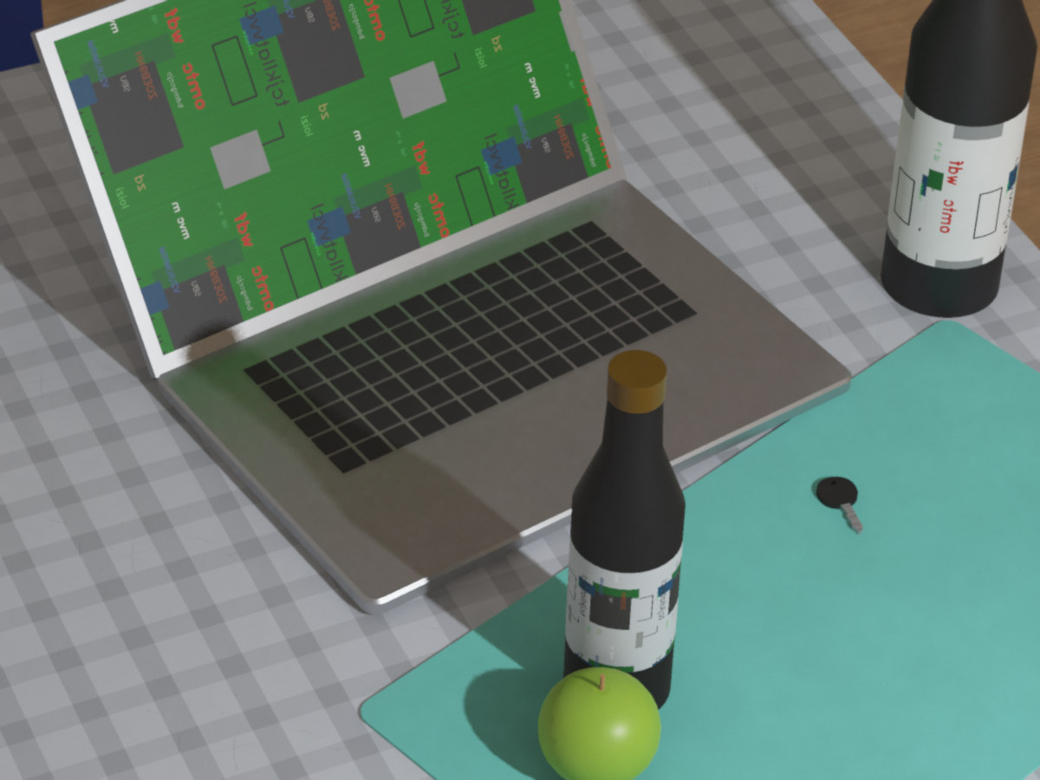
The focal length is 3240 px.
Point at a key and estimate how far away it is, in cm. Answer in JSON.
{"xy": [840, 498], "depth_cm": 190.9}
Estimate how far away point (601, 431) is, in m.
1.936
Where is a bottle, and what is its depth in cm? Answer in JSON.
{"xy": [627, 536], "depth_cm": 168.3}
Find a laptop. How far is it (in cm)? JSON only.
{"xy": [401, 267], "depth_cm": 204.4}
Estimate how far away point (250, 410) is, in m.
1.942
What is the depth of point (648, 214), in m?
2.095
